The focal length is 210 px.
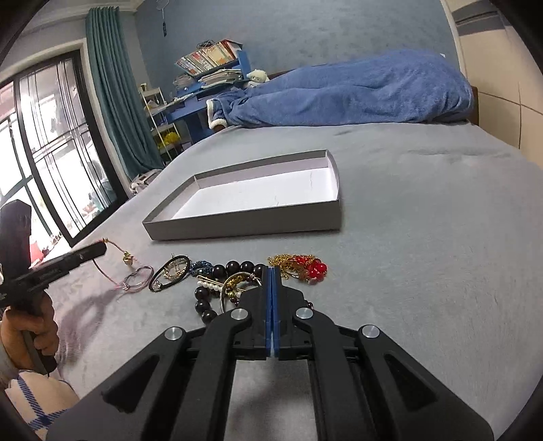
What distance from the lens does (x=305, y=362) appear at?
4.66 inches

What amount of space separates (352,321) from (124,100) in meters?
2.364

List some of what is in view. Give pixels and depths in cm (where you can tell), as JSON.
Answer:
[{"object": "black bead bracelet", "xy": [234, 269]}, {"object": "pearl clip", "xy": [211, 282], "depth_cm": 18.5}, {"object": "cord", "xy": [117, 257]}, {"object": "window", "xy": [40, 163]}]

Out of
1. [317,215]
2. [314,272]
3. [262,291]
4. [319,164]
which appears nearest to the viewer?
[262,291]

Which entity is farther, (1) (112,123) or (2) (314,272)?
(1) (112,123)

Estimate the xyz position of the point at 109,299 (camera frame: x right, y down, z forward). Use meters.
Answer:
(-0.217, 0.105, 0.208)

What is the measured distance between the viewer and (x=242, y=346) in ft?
0.210

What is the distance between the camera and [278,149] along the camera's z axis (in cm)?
57.0

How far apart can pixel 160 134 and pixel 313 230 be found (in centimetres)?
230.9

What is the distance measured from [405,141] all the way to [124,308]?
67.8 cm

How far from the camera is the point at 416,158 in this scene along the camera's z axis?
345 mm

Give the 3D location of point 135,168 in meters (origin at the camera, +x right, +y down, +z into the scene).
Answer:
(-1.322, -0.536, 1.723)

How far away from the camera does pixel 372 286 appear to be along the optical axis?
0.156 meters

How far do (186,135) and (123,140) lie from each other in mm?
721

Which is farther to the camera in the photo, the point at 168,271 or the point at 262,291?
the point at 168,271

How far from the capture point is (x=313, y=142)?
55.6cm

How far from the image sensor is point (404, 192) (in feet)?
0.843

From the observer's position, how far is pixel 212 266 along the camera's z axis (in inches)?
8.86
